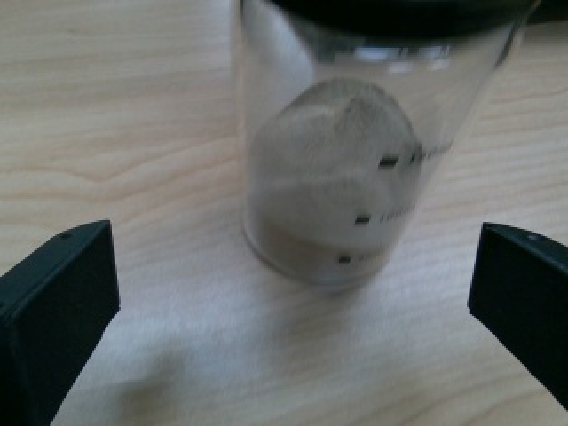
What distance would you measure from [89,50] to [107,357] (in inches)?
6.30

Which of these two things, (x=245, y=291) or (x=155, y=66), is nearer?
(x=245, y=291)

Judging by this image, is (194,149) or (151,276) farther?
(194,149)

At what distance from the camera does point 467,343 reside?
4.85 inches

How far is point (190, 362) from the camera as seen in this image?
0.12 meters

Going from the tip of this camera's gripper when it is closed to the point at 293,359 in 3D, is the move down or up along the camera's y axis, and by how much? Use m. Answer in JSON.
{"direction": "down", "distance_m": 0.037}

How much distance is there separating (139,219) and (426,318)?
10.6 centimetres

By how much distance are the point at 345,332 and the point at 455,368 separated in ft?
0.11

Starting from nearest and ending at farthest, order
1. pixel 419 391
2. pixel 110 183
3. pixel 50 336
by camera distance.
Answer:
pixel 50 336 → pixel 419 391 → pixel 110 183

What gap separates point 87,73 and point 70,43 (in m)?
0.03

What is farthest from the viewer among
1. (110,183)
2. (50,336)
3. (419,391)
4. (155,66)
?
(155,66)

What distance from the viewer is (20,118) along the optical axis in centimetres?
16.6

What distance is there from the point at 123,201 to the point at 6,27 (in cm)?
14.8

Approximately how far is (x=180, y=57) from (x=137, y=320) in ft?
0.45

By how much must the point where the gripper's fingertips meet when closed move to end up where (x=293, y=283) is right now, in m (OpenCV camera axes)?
(0.001, 0.016, 0.017)

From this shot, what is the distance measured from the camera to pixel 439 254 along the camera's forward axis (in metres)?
0.14

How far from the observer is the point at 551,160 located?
0.17 metres

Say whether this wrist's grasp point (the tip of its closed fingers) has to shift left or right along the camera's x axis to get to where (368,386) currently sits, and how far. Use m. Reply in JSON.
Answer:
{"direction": "right", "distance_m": 0.023}

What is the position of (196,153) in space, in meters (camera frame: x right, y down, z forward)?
(-0.037, -0.025, 0.159)

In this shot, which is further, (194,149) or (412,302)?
(194,149)

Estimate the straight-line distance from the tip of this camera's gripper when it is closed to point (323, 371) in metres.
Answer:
0.04

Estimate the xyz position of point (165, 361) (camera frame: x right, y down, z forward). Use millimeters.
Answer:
(-36, 45, 114)

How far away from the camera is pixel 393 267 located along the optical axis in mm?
136

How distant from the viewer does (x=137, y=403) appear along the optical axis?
0.11 meters

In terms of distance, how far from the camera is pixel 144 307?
12.3cm

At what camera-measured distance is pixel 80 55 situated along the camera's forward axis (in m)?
0.19

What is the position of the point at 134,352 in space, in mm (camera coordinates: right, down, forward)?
(-46, 43, 115)
